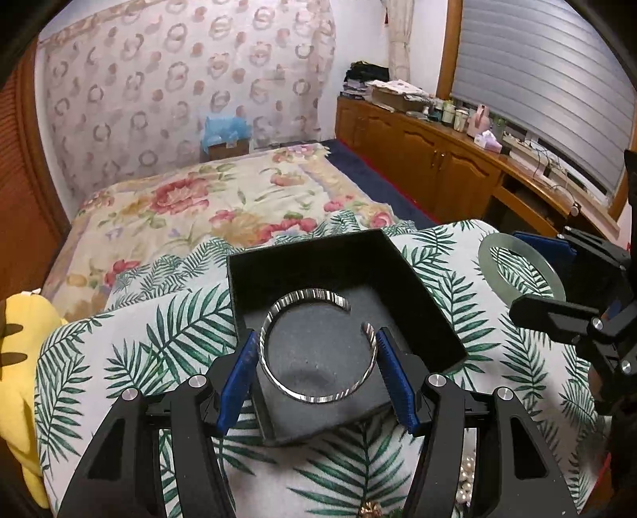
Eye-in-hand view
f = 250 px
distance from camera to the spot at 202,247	59 cm
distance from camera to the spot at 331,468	12 cm
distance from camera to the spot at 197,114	138 cm
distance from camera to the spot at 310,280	21 cm
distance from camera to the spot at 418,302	17 cm
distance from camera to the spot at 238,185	94 cm
